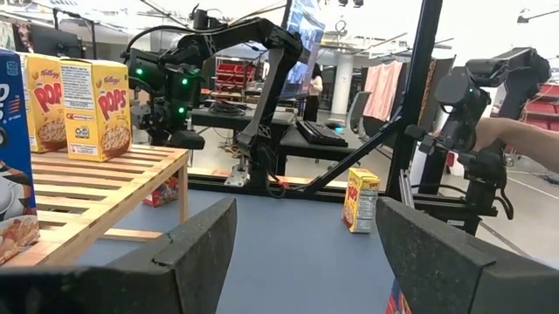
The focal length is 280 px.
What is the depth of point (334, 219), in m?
0.643
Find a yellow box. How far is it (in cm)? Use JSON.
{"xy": [363, 182], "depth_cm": 56.0}
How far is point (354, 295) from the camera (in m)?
0.414
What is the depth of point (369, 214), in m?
0.576
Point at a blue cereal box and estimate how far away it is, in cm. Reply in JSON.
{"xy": [18, 213], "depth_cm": 17.4}
